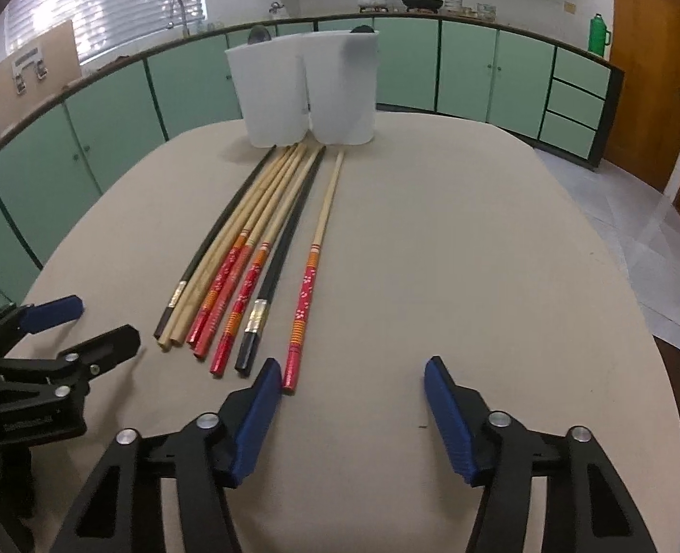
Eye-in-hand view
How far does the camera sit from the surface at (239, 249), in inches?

7.2 inches

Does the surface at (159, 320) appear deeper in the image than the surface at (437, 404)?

yes

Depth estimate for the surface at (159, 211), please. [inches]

9.4 inches

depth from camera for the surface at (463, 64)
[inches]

54.8 inches

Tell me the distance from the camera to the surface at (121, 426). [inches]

4.2 inches

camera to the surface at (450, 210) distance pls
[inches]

7.9 inches

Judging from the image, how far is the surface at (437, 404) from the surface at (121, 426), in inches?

6.1 inches

